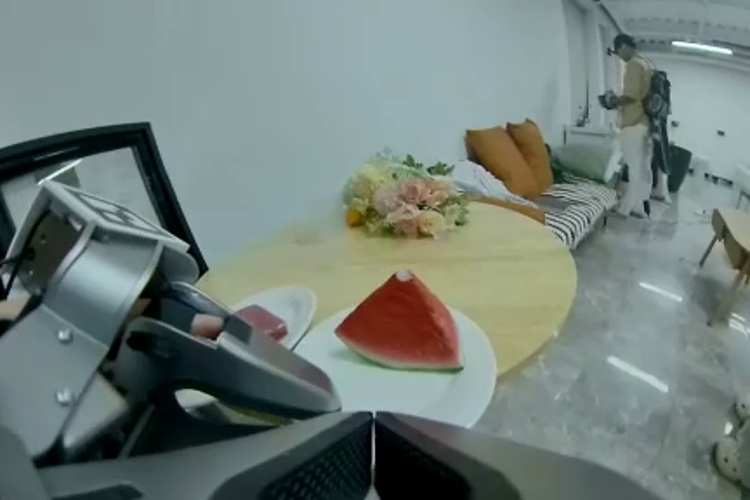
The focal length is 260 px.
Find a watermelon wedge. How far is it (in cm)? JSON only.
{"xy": [401, 318], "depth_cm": 17.1}
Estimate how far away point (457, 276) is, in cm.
28.3
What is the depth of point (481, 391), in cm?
14.6
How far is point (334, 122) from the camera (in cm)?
94.8
